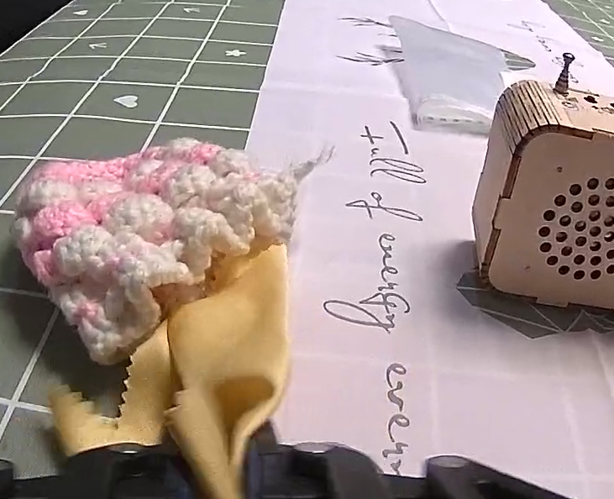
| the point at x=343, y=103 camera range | 35.6 centimetres |
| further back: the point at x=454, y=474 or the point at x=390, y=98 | the point at x=390, y=98 |
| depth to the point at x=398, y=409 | 18.3 centimetres |
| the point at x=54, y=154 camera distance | 28.8 centimetres |
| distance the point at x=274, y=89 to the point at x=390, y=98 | 7.0 centimetres |
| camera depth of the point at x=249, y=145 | 30.7 centimetres |
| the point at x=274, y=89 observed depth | 36.8 centimetres |
